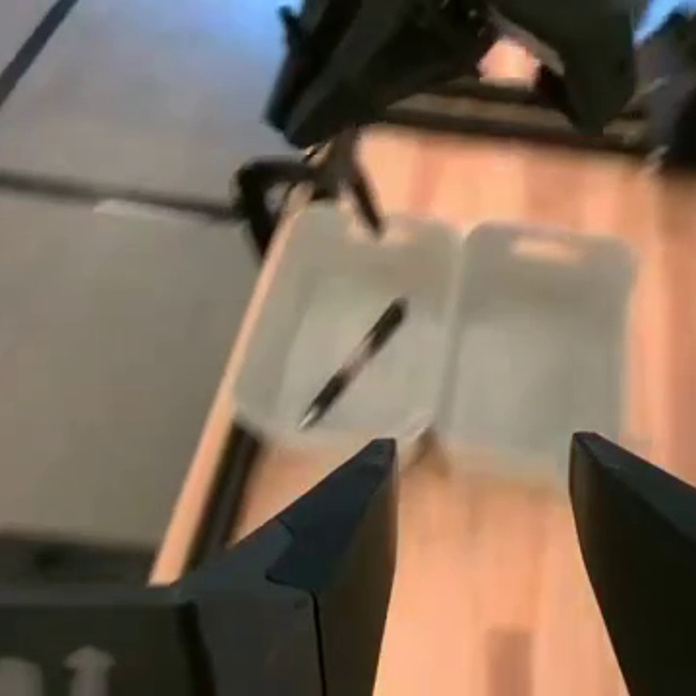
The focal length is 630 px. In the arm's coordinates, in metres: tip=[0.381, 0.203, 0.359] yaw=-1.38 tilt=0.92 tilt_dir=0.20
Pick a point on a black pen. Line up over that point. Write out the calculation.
Black pen: at (385, 327)
Spot straight below the gripper: (451, 677)
Error right in the picture ≈ -0.051 m
Error up in the picture ≈ 0.265 m
Picture right, in the arm's axes = (cos(yaw), sin(yaw)) = (cos(-1.38), sin(-1.38)) = (0.190, -0.982)
Picture up, in the arm's axes = (-sin(yaw), cos(yaw)) = (0.982, 0.190)
Move = error right * picture right + error up * picture up = -0.051 * (0.190, -0.982) + 0.265 * (0.982, 0.190) = (0.251, 0.100) m
Target = tip + move = (0.381, 0.203) + (0.251, 0.100) = (0.632, 0.303) m
Length of the move = sqrt(0.251^2 + 0.100^2) = 0.270 m
Lined up to begin with (within 0.02 m)? 0.270 >= 0.02, so no
